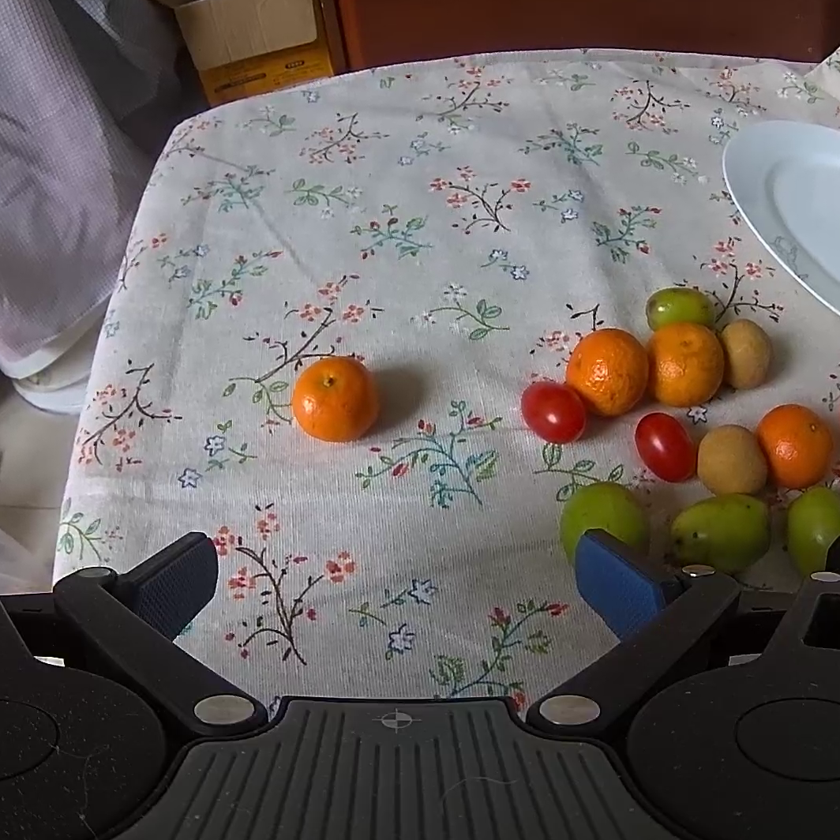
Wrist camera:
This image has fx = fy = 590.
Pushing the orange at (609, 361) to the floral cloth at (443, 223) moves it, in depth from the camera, farther
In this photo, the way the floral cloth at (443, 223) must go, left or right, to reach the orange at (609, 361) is right.
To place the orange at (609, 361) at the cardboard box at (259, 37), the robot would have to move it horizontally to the left in the image.
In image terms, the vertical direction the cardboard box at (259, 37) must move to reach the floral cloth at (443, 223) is down.
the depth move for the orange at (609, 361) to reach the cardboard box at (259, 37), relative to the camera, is farther
